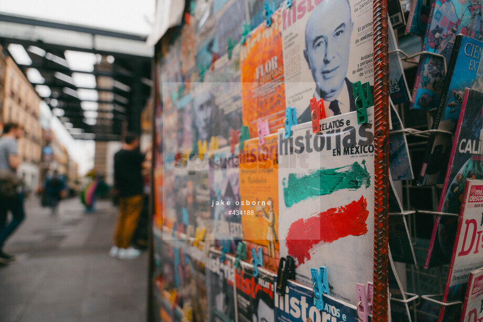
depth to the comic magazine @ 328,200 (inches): 21.3
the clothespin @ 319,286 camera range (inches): 21.5
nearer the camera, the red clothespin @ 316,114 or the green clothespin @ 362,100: green clothespin
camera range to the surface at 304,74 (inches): 23.5
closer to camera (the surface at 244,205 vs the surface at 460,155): surface at 460,155
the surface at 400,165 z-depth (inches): 19.5
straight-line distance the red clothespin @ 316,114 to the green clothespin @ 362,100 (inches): 3.6
